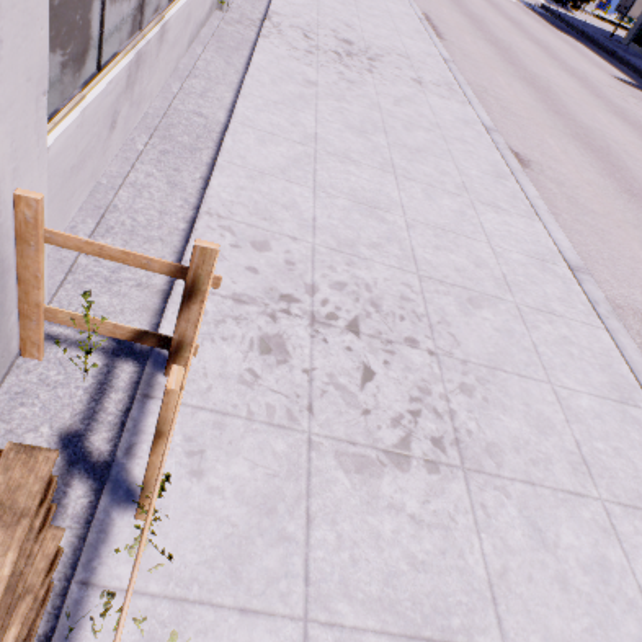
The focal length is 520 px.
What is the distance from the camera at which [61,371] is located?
3.62m

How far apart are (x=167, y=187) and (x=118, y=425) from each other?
3215mm

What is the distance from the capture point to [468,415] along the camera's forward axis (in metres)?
4.56

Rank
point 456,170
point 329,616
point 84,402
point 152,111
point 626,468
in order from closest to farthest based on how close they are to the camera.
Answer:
point 329,616
point 84,402
point 626,468
point 152,111
point 456,170

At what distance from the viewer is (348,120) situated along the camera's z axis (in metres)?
8.86

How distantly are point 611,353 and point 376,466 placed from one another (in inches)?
149

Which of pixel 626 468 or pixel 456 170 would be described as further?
pixel 456 170

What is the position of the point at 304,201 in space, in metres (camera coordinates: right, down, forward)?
(-0.21, -1.45, 6.30)

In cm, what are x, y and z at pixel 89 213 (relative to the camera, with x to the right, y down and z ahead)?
(-223, -104, 488)

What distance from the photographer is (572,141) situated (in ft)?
46.1

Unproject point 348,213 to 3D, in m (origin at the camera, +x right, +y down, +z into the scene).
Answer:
(0.33, -1.34, 6.47)

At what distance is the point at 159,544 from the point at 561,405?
3.91 metres

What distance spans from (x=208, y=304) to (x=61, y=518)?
2032 mm

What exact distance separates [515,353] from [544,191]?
20.0 feet

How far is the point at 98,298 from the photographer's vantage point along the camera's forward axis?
13.9ft

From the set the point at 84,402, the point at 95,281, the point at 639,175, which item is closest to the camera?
the point at 84,402

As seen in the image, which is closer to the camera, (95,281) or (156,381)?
(156,381)

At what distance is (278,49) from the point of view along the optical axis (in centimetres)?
1046

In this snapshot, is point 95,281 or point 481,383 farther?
point 481,383

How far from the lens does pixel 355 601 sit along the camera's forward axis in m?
3.06

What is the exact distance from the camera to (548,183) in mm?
10793

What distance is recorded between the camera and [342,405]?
413 centimetres

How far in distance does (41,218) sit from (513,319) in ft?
16.0
